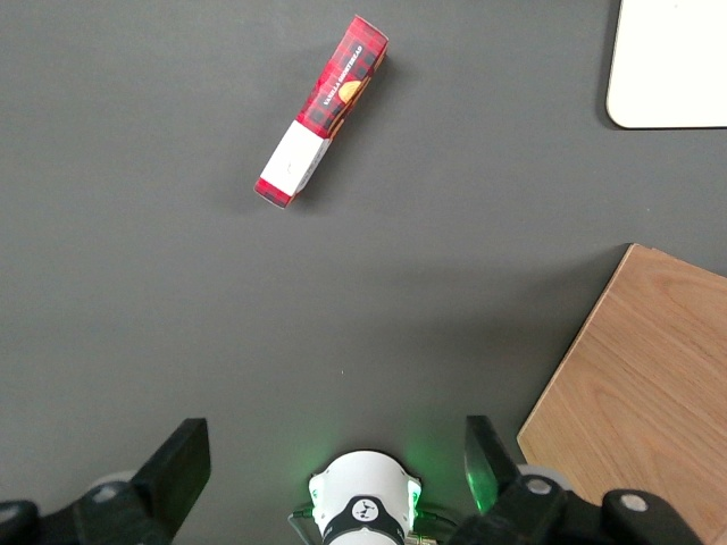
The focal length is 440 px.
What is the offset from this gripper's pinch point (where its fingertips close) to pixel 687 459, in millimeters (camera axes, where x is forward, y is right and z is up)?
(255, 319, -121)

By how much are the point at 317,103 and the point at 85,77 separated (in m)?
0.320

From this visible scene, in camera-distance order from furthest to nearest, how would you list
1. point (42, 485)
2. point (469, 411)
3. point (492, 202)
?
point (42, 485) > point (469, 411) > point (492, 202)

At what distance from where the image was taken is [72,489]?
2.504 ft

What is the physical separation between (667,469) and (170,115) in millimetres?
692

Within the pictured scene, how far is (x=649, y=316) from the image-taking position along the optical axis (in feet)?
1.739

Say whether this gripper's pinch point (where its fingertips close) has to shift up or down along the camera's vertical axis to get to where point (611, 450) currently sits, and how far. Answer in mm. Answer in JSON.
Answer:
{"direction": "down", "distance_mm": 148}

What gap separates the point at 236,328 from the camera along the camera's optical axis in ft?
2.162

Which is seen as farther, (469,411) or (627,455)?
(469,411)

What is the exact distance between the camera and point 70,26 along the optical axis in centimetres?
53.0

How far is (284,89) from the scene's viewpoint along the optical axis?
0.551 meters

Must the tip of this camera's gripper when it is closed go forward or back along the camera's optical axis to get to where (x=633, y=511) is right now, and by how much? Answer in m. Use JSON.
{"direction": "back", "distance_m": 0.072}

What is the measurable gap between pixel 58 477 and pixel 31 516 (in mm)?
849

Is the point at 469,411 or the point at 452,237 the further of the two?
the point at 469,411

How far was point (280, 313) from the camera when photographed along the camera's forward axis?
25.60 inches

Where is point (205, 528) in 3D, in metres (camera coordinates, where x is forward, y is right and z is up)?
(0.790, -0.292, -0.452)

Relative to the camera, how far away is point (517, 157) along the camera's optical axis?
57.5 centimetres

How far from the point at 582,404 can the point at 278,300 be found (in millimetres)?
442

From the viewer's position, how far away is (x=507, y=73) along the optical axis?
54.2 centimetres

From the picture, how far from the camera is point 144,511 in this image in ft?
0.335

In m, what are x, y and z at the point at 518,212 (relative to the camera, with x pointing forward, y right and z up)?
(0.598, 0.206, 0.089)

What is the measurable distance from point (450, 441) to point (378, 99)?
21.06 inches

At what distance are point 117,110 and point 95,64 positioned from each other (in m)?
0.056

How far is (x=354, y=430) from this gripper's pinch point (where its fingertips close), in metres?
0.587

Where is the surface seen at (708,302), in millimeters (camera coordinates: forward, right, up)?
(459, 358, -25)

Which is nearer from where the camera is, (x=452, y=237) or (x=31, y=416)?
(x=452, y=237)

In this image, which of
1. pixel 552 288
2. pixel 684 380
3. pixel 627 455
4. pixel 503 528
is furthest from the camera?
pixel 552 288
